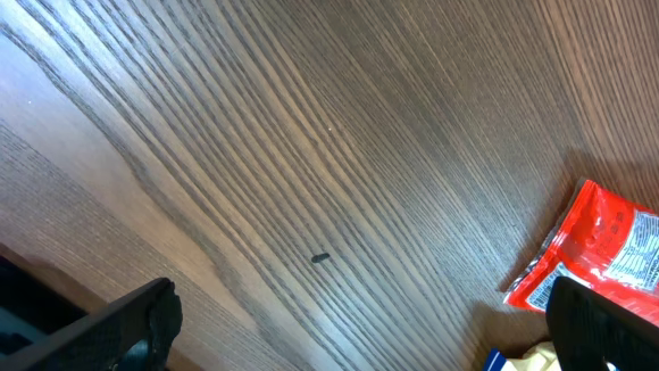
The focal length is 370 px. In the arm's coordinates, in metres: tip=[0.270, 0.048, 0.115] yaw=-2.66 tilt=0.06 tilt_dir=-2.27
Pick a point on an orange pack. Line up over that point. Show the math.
Orange pack: pixel (615, 246)
Spot straight below the gripper: (351, 131)
Error right in the picture ≈ 0.171 m
Error up in the picture ≈ -0.076 m
Picture right, in the arm's axes = (cos(yaw), sin(yaw)) = (cos(-2.66), sin(-2.66)) = (-0.886, -0.463)
Picture up, in the arm's axes = (-sin(yaw), cos(yaw)) = (0.463, -0.886)
Move = error right * picture right + error up * picture up = 0.171 * (-0.886, -0.463) + (-0.076) * (0.463, -0.886) = (-0.187, -0.012) m
Target = tip + move = (0.270, 0.048) + (-0.187, -0.012) = (0.083, 0.036) m
Distance to move = sqrt((-0.187)^2 + (-0.012)^2) = 0.187 m
Lined up already (within 0.02 m)? 0.187 >= 0.02, so no
